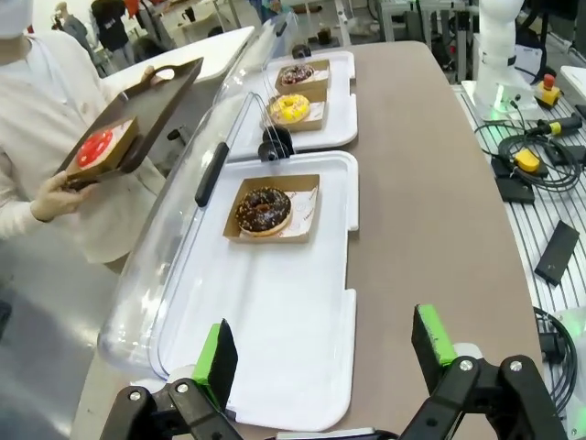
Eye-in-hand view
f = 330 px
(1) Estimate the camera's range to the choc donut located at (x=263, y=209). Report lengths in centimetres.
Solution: 53.3 centimetres
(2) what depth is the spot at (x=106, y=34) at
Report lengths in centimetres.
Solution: 326.8 centimetres
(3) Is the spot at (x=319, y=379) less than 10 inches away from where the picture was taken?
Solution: No
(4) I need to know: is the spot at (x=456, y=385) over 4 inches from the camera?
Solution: No
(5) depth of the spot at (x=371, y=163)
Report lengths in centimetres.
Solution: 58.8 centimetres
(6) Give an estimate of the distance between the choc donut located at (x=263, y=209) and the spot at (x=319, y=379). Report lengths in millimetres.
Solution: 278 millimetres
